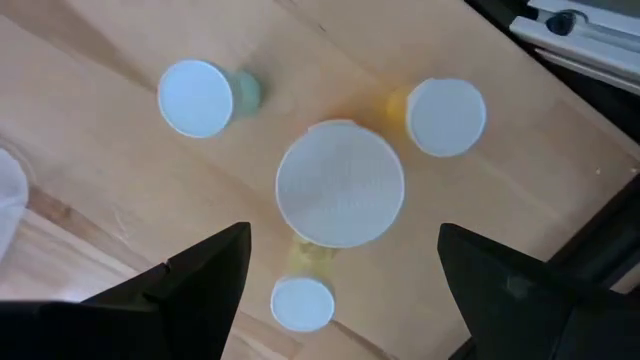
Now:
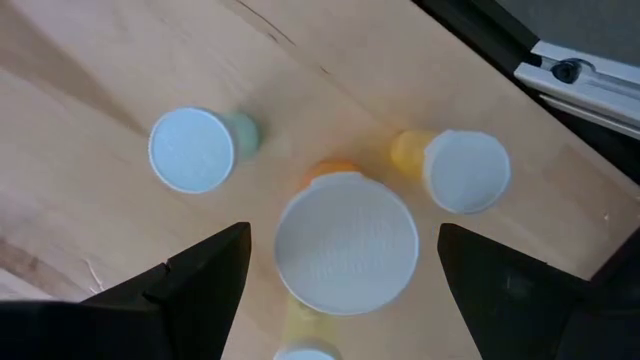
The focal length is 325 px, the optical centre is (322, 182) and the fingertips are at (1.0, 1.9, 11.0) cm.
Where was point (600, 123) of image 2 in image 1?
[594, 76]
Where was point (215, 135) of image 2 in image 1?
[217, 86]
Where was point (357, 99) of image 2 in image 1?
[354, 57]
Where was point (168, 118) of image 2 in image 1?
[174, 68]
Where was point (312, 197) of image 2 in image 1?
[309, 142]
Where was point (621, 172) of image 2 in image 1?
[615, 126]
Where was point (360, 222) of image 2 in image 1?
[349, 164]
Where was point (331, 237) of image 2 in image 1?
[324, 177]
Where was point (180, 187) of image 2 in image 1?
[185, 131]
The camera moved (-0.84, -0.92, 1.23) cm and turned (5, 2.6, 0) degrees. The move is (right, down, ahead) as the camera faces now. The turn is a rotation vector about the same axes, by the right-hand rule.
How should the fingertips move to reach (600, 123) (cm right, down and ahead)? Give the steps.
Match in image 1: (594, 76)
Lens distortion: small
With the camera's turn undone = (594, 76) rotated by (-5, -2.6, 0) degrees = (564, 110)
Shift in x = 564 - 600 = -36 px
Pixels from centre = 564 - 322 = 242 px
Depth = (focal length * move right - pixels from centre * move ahead) / shift = (325 * (-0.84) - 242 * 1.23) / (-36) = (-273 - 297.66) / (-36) = -570.66 / (-36) = 15.9 cm
Right of the camera ≈ 13.8 cm
Down from the camera ≈ -2.9 cm
Offset = (right, down, depth) - fingertips = (13.8, -2.9, 15.9) - (1.0, 1.9, 11.0) = (12.8, -4.8, 4.9) cm
Is that point where the fingertips would close? no
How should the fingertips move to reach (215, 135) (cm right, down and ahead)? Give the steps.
Match in image 1: (217, 86)
Lens distortion: small
With the camera's turn undone = (217, 86) rotated by (-5, -2.6, 0) degrees = (203, 115)
Shift in y = 115 - 135 = -20 px
Pixels from centre = 115 - 182 = -67 px
Depth = (focal length * move down - pixels from centre * move ahead) / shift = (325 * (-0.92) - (-67) * 1.23) / (-20) = (-299 - (-82.41)) / (-20) = -216.59 / (-20) = 10.8 cm
Right of the camera = (x - centre x) * depth / focal length = (215 - 322) * 10.8 / 325 = -3.6 cm
Down from the camera = (y - centre y) * depth / focal length = (135 - 182) * 10.8 / 325 = -1.6 cm
Offset = (right, down, depth) - fingertips = (-3.6, -1.6, 10.8) - (1.0, 1.9, 11.0) = (-4.6, -3.5, -0.2) cm
Is that point where the fingertips would close? no
